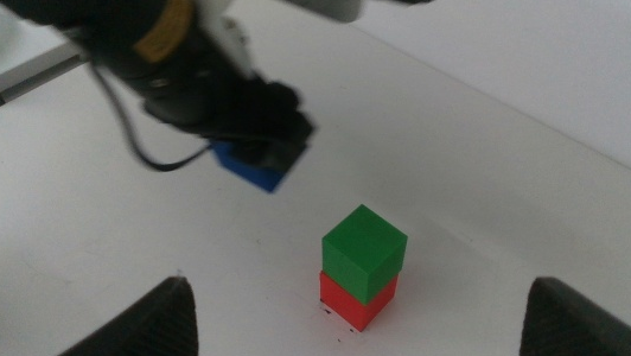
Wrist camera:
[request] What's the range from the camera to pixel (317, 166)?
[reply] 0.602 m
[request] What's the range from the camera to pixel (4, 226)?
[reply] 0.556 m
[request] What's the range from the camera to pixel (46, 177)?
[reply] 0.595 m
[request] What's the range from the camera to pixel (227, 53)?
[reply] 0.284 m
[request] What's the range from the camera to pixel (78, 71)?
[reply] 0.707 m
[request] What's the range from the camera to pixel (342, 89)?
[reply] 0.683 m
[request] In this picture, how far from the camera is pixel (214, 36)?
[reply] 0.273 m
